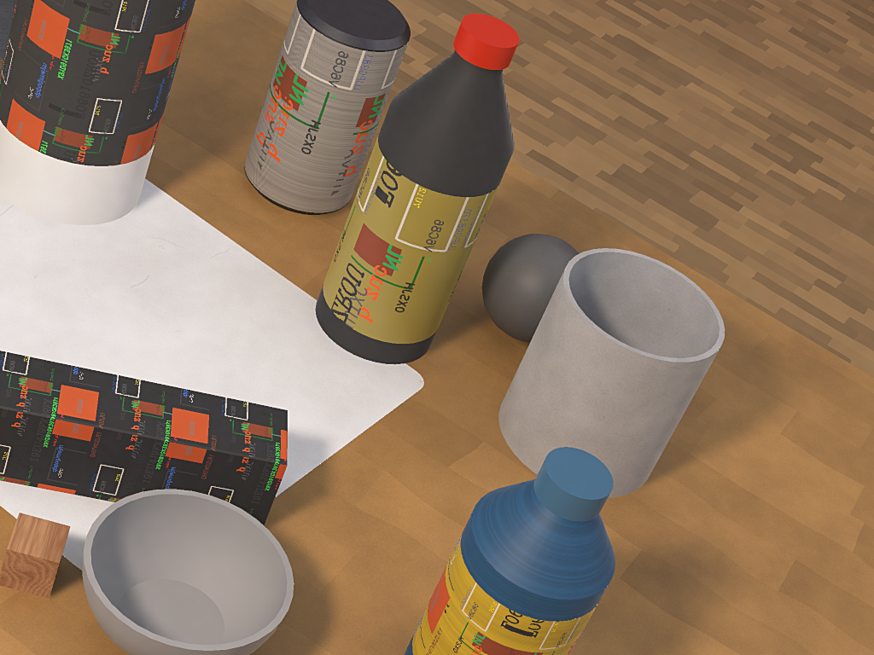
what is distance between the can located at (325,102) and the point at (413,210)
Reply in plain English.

The segment joining the can located at (325,102) and the point at (413,210) has a length of 12.4 centimeters.

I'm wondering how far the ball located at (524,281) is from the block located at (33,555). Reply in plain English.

The actual distance between the block located at (33,555) and the ball located at (524,281) is close to 33.9 centimeters.

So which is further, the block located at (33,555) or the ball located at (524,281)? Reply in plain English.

Between the block located at (33,555) and the ball located at (524,281), the object deeper in the scene is the ball.

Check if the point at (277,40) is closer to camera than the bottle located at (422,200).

no

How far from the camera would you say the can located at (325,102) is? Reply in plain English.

The distance between the lens and the can located at (325,102) is 100.8 centimeters.

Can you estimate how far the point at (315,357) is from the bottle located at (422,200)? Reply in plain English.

distance from the bottle located at (422,200) to the point at (315,357) is roughly 11.0 centimeters

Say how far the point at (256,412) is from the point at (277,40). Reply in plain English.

The point at (256,412) and the point at (277,40) sit about 42.7 centimeters from each other.

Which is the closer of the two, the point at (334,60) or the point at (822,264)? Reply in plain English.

Of the point at (334,60) and the point at (822,264), the lower depth value goes to the point at (334,60).

